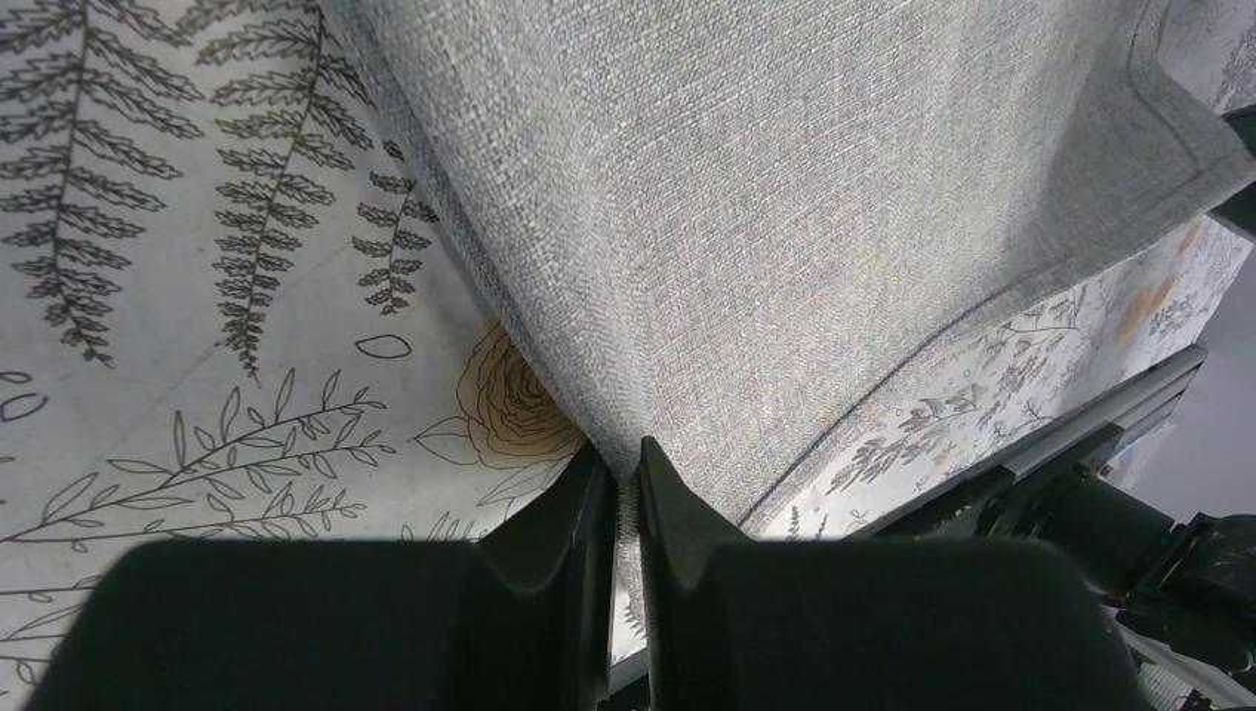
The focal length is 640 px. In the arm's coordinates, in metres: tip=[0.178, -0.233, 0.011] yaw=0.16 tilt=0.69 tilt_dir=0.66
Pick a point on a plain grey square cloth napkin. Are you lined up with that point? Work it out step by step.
Plain grey square cloth napkin: at (765, 188)
Spot straight below the gripper: (621, 442)
Gap right in the picture ≈ 0.039 m
Gap up in the picture ≈ 0.052 m
Picture right, in the arm's axes = (cos(yaw), sin(yaw)) = (cos(0.16), sin(0.16)) = (0.987, 0.159)
Picture up, in the arm's axes = (-sin(yaw), cos(yaw)) = (-0.159, 0.987)
Move = gap right × picture right + gap up × picture up = 0.039 × (0.987, 0.159) + 0.052 × (-0.159, 0.987) = (0.030, 0.058) m
Goal = tip + move = (0.178, -0.233) + (0.030, 0.058) = (0.208, -0.175) m
Distance to move = √(0.030² + 0.058²) = 0.065 m
Lined up (within 0.02 m)? 0.065 ≥ 0.02, so no
